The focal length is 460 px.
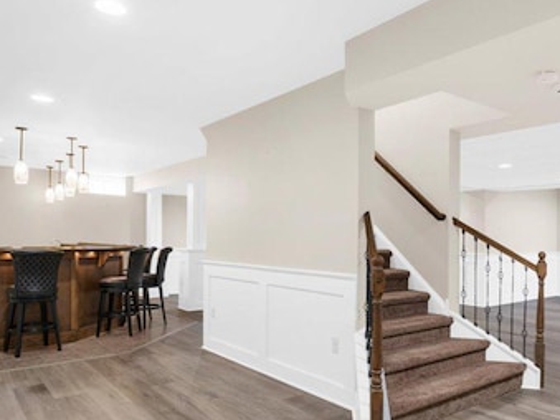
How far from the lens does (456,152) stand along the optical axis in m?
4.39

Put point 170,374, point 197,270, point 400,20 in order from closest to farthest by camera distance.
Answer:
point 400,20
point 170,374
point 197,270

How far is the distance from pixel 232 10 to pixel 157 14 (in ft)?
1.49

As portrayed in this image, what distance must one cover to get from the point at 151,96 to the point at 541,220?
8.85 metres

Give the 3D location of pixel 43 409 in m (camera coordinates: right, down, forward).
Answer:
(-1.71, 1.49, 3.65)

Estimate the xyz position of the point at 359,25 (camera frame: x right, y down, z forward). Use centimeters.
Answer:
(52, -115, 296)

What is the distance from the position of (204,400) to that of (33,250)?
10.4ft

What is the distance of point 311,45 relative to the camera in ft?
10.8

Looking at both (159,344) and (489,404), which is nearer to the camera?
(489,404)

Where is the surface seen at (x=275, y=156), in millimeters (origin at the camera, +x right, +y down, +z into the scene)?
(-9, -479, 4375)

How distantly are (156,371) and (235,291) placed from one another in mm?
1054

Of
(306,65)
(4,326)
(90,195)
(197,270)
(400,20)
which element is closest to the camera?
(400,20)

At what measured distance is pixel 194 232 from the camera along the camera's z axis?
8.81 meters

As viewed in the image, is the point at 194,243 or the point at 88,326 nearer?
the point at 88,326

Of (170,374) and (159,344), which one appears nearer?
(170,374)

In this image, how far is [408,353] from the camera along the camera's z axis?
349cm

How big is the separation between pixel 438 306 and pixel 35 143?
5.95 meters

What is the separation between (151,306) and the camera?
7.37 meters

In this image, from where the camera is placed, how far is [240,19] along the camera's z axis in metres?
3.01

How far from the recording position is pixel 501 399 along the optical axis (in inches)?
132

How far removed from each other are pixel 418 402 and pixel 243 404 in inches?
53.8

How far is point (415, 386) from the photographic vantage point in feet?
10.6

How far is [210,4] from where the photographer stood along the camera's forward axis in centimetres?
286
